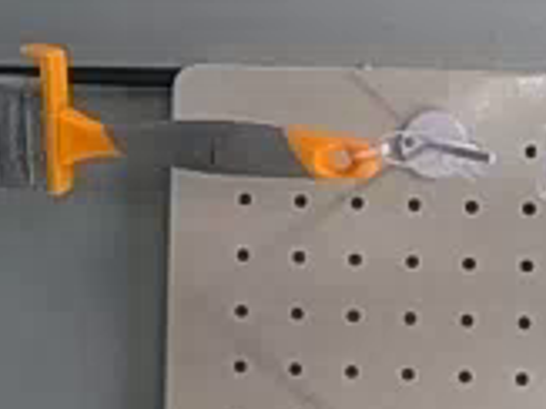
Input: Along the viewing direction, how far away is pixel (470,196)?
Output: Estimated at 36.0 centimetres.
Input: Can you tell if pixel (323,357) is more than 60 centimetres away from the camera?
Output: no
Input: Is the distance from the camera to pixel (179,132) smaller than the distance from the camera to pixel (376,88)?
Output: yes
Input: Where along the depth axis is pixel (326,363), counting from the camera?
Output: Pixel (326,363) sits about 37.3 centimetres away.
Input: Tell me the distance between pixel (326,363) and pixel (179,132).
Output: It's about 14.6 centimetres.
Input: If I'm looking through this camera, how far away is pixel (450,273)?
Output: Pixel (450,273) sits about 36.3 centimetres away.
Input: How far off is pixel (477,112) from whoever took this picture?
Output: 35.4 centimetres.
